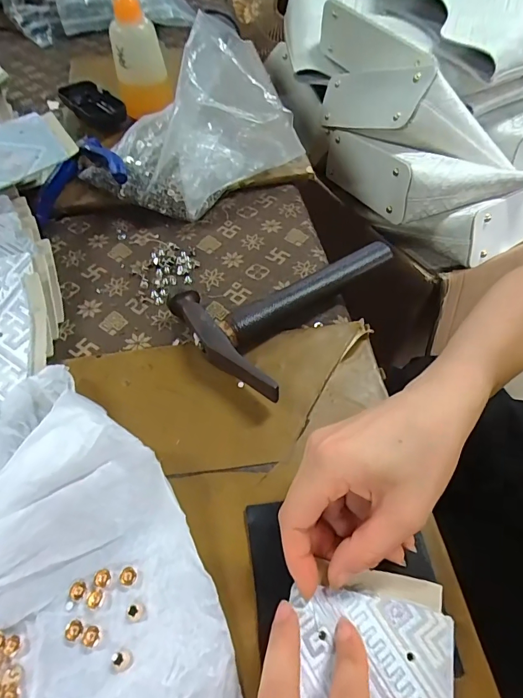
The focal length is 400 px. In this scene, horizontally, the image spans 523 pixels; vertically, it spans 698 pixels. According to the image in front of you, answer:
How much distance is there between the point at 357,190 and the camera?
27.77 inches

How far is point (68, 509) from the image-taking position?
0.788 ft

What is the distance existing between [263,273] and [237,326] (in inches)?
3.75

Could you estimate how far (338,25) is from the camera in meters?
0.71

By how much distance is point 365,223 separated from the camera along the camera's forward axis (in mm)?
692

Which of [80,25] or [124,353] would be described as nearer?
[124,353]

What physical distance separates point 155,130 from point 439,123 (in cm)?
40.7

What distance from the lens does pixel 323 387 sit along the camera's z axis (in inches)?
12.54

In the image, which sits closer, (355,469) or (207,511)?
(355,469)

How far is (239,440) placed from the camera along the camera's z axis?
0.970 ft

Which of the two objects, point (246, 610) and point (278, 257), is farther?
point (278, 257)

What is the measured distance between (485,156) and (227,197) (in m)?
0.44

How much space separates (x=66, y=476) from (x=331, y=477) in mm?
154

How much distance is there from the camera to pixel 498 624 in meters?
0.33

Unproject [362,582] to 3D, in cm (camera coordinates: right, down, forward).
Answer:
(5.9, 13.5, 23.2)

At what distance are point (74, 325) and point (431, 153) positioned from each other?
55.6 cm

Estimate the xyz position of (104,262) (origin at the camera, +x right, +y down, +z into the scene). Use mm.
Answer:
(-162, -89, 413)

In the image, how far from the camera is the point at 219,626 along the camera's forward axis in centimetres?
22.6

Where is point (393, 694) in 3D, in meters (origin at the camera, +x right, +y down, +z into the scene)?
(0.068, 0.178, 0.207)

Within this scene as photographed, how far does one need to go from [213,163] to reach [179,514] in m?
0.36

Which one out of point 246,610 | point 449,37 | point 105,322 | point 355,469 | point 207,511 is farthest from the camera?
point 449,37

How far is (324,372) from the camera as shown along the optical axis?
326 mm

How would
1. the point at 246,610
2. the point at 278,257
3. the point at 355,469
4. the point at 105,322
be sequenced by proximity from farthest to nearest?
the point at 278,257
the point at 105,322
the point at 246,610
the point at 355,469
